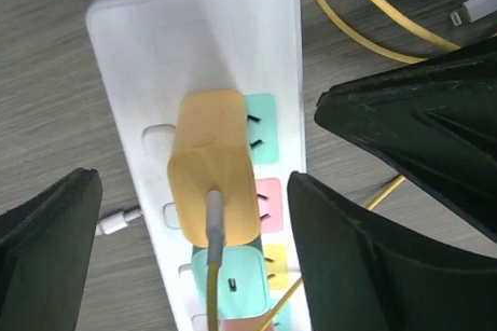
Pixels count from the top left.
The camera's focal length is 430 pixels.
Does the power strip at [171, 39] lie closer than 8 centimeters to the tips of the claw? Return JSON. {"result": true}
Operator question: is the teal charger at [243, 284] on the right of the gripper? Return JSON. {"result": true}
